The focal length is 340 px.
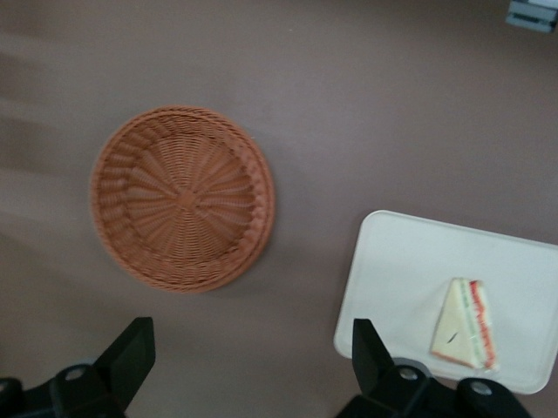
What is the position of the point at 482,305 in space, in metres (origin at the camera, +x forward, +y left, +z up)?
(0.577, -0.346, -0.158)

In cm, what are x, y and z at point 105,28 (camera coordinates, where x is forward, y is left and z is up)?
(55.4, 29.1, 30.6)

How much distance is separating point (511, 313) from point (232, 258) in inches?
19.19

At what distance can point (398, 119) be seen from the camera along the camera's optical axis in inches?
21.79

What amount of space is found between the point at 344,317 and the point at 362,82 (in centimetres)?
39.9

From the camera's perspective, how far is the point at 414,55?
0.542 m

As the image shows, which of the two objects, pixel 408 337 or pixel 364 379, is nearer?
pixel 364 379

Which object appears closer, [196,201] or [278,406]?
[196,201]

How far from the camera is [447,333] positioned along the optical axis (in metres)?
0.586

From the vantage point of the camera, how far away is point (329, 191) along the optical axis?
1.870 feet

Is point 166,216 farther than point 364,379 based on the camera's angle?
Yes

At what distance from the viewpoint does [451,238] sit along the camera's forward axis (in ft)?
1.869

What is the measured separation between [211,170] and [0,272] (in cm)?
43.2

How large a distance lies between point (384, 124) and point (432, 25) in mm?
170

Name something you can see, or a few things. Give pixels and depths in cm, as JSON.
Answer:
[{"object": "sandwich", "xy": [464, 323], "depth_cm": 58.3}, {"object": "tray", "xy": [410, 279], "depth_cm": 58.0}, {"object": "table", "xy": [349, 104], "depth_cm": 55.4}, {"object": "basket", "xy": [181, 197], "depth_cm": 56.6}]

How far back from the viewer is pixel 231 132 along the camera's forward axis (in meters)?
0.511

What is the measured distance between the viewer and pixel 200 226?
1.868ft

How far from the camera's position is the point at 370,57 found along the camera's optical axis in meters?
0.544
